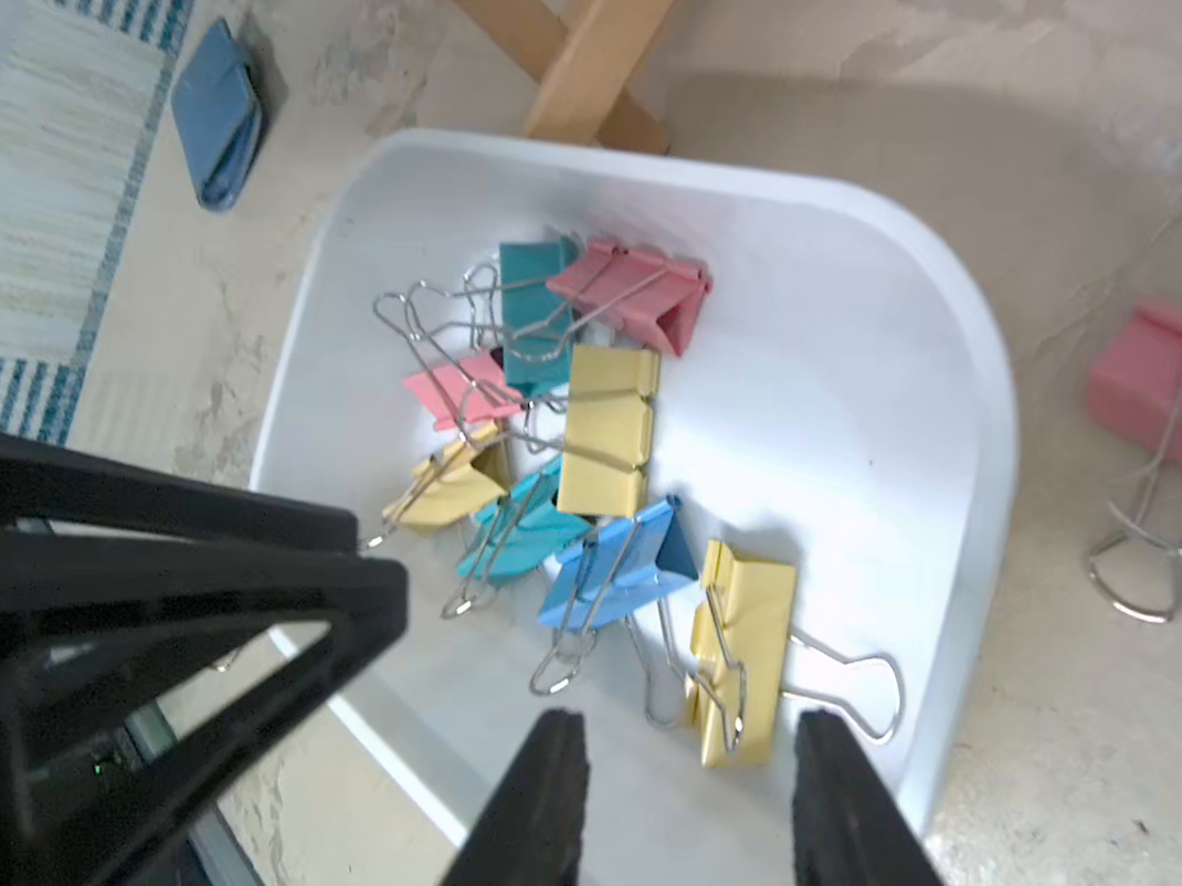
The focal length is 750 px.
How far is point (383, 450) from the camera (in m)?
0.298
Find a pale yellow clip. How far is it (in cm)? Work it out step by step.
Pixel: (468, 474)
Edge pixels: (387, 520), (505, 453)
Size in pixels = √((505 − 387)² + (520 − 453)²) = 136 px
True size ≈ 5.4 cm
Depth = focal length × true size ÷ size in pixels = 750 × 5.4 ÷ 136 = 29.8 cm
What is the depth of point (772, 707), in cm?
20.7
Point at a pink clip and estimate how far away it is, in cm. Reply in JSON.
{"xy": [645, 291], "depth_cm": 24.0}
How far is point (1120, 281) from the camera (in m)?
0.179
